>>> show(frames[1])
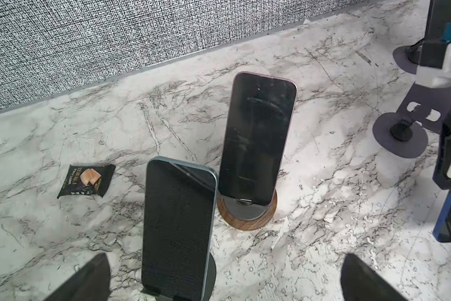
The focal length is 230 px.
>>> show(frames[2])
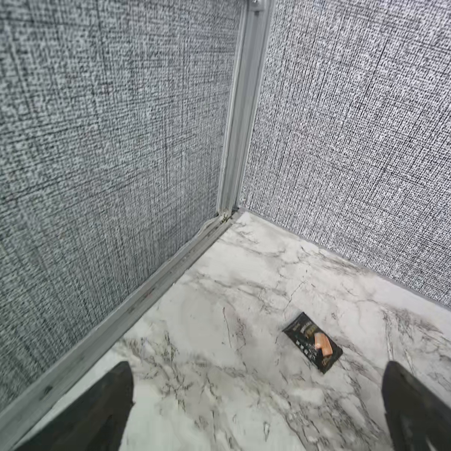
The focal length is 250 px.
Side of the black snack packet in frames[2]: right.
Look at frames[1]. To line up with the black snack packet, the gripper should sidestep left.
